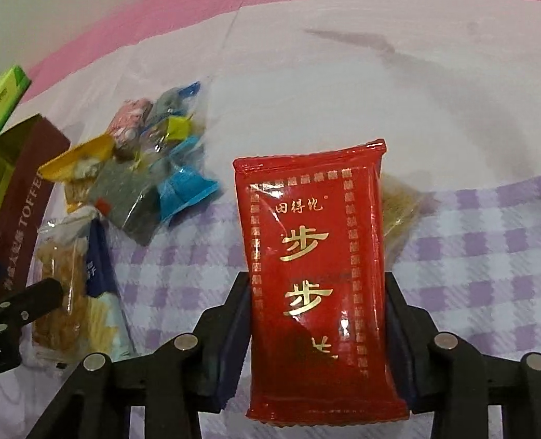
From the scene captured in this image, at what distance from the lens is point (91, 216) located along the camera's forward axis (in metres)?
0.210

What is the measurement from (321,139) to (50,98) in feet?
1.469

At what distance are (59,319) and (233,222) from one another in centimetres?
13.2

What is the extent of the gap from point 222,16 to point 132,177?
0.741 feet

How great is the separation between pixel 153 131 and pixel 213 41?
0.136 m

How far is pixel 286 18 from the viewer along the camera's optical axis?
263mm

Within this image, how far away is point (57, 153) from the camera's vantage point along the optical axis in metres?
0.278

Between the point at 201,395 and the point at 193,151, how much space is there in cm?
16.8

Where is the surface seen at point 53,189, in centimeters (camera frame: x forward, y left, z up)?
(27.5, 22.6, 2.6)

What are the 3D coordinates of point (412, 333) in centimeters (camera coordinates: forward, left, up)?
(7.8, -3.8, -3.2)

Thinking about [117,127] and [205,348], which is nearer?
[205,348]

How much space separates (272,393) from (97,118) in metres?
0.317

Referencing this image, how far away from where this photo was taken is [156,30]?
0.344m

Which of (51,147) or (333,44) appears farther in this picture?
(51,147)

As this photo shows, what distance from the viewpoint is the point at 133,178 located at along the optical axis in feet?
0.647

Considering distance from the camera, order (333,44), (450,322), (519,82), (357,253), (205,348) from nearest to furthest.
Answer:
1. (205,348)
2. (357,253)
3. (450,322)
4. (519,82)
5. (333,44)

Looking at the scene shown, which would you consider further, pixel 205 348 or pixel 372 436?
pixel 372 436

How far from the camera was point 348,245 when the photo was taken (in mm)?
104

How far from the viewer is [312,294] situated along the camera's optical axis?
10.4 centimetres

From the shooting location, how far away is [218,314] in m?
0.094

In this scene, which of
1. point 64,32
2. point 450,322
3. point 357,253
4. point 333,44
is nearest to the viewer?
point 357,253

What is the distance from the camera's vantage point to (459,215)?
0.143 m

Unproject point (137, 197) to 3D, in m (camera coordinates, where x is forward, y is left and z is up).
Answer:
(0.189, 0.084, 0.012)
